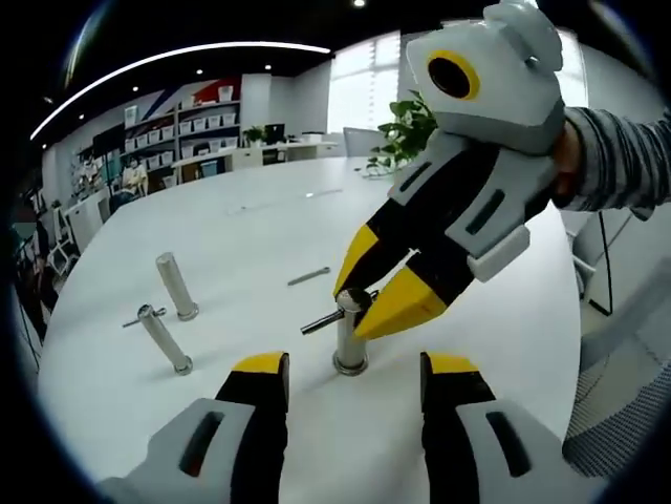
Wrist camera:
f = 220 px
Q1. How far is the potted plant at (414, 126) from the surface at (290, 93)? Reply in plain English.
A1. The actual distance between the potted plant at (414, 126) and the surface at (290, 93) is close to 17.5 feet.

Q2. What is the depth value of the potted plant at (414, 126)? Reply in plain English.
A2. Judging by eye, the potted plant at (414, 126) is 2.3 feet from the camera.

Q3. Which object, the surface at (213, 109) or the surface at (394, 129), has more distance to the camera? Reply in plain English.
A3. Ranking the surface at (213, 109) and the surface at (394, 129) by depth, the farther comes out as the surface at (213, 109).

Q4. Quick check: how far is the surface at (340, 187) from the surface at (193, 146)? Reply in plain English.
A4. A straight line from the surface at (340, 187) to the surface at (193, 146) would be 15.4 feet long.

